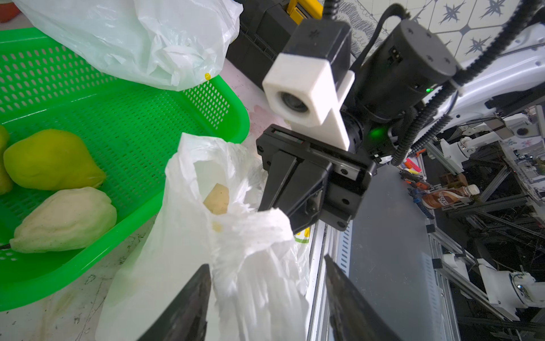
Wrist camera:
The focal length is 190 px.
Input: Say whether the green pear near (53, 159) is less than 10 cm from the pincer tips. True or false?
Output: False.
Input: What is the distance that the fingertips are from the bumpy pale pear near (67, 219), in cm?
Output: 24.8 cm.
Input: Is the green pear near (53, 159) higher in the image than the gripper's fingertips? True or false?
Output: True.
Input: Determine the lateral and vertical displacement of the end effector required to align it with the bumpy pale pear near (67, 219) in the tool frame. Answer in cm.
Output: Left by 22.0 cm; down by 5.6 cm.
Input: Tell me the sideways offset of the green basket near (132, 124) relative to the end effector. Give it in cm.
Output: Left by 24.5 cm.
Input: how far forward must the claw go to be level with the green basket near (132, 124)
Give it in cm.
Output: 27.8 cm.
